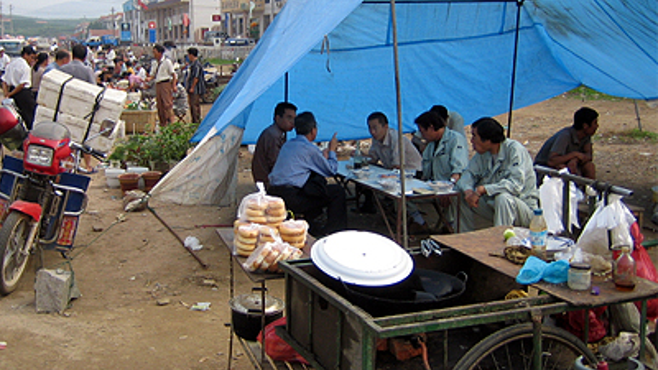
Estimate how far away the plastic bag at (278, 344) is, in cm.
363.3
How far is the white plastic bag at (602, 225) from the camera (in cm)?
307.8
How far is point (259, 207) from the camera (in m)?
3.840
